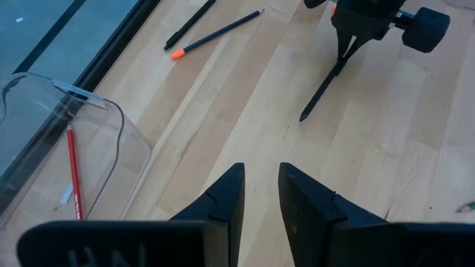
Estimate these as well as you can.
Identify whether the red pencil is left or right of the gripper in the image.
Left!

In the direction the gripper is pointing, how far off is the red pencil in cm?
23.7 centimetres.

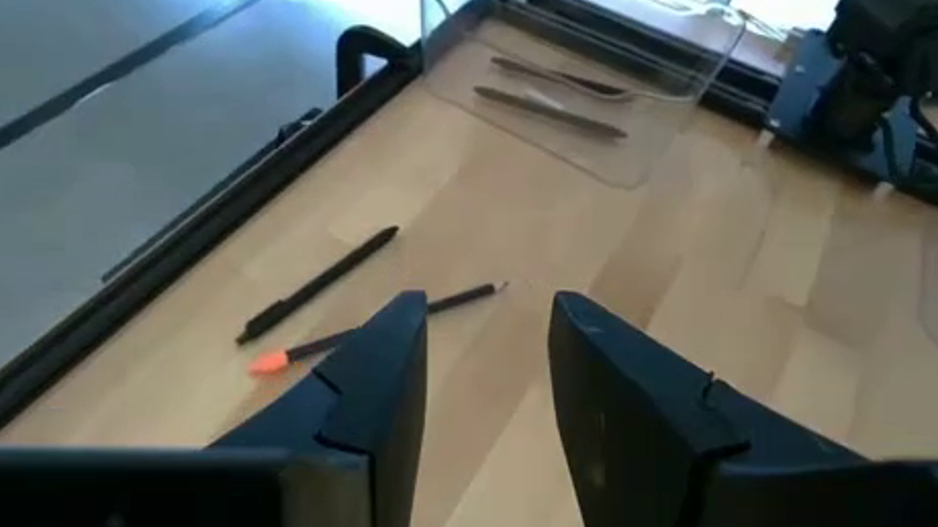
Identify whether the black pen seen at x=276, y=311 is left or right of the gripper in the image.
Left!

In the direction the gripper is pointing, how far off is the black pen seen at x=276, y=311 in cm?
30.2 centimetres.

